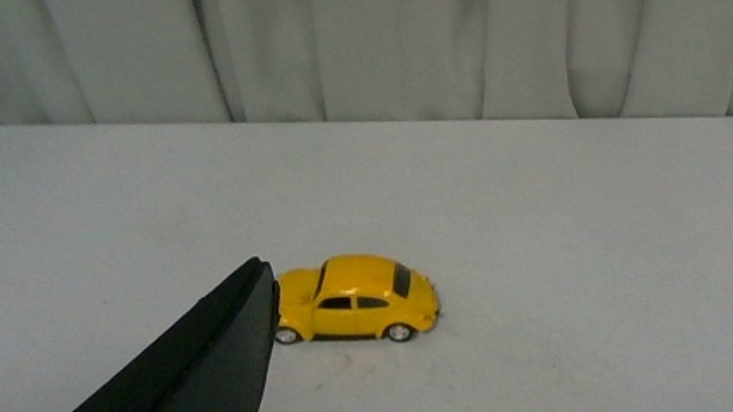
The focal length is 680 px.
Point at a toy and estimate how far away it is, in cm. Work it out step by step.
Location: (359, 298)
Opposite edges: (355, 255), (357, 337)
Size in the image = sqrt((357 - 355)**2 + (337 - 255)**2) = 82 px
Real size ~ 4.4 cm
Depth = focal length * real size / size in the image = 680 * 4.4 / 82 = 36.5 cm
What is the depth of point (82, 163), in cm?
58.5
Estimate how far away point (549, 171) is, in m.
0.568
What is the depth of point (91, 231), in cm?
50.5
